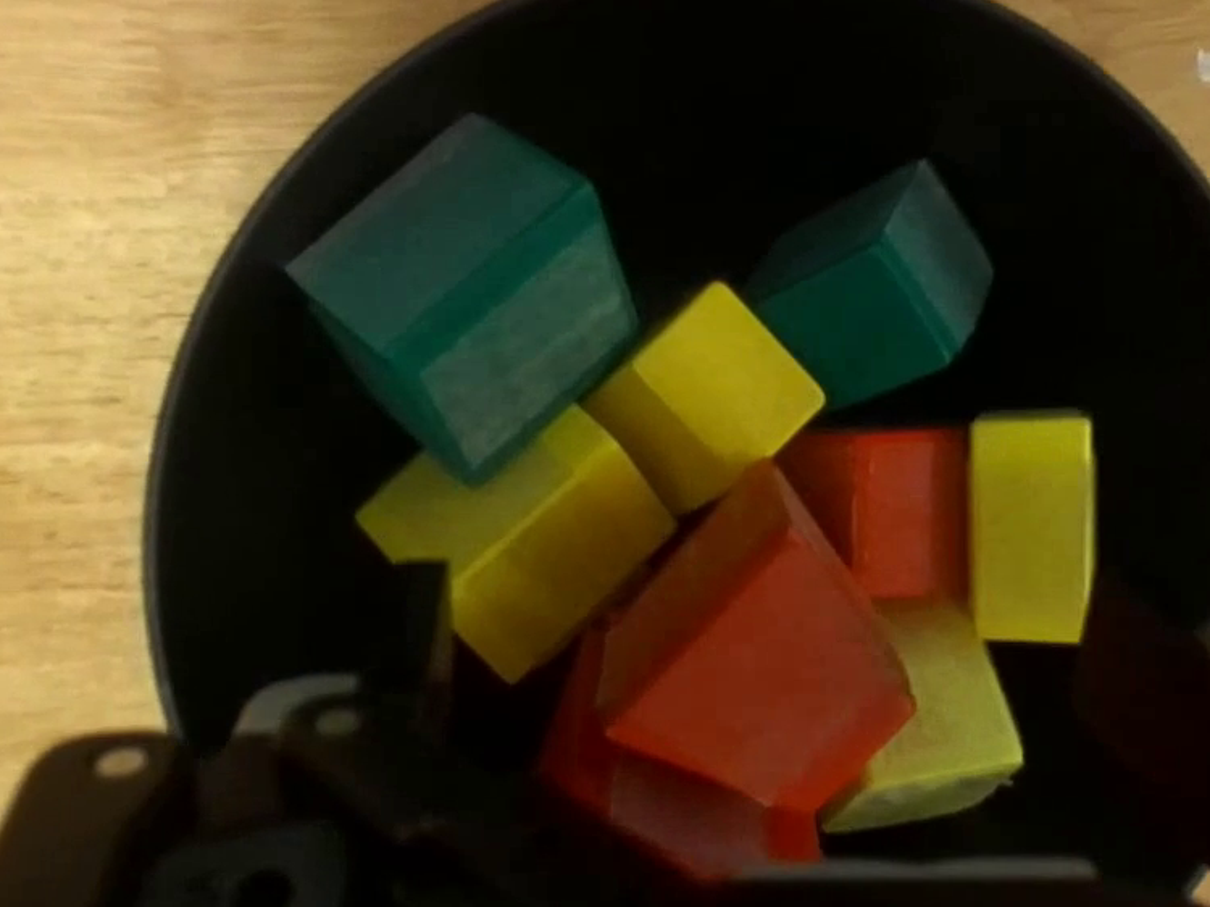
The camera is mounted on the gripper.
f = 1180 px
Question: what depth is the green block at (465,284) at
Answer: 17cm

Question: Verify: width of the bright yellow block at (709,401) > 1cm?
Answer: yes

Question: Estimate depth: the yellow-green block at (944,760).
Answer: 20cm

